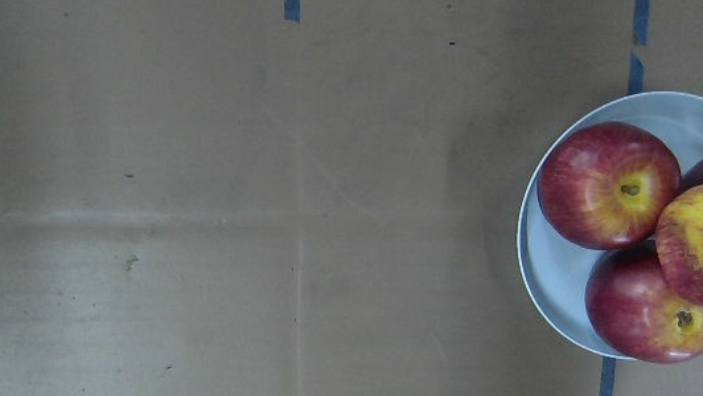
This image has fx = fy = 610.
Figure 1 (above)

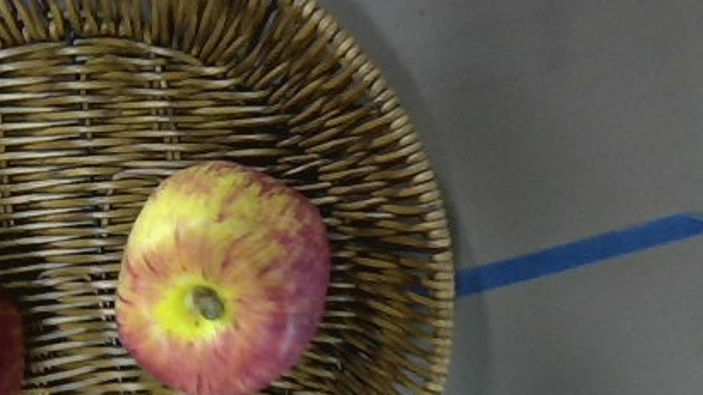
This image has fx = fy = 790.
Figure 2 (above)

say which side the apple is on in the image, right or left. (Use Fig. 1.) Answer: right
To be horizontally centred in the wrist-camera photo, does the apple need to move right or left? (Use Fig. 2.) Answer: right
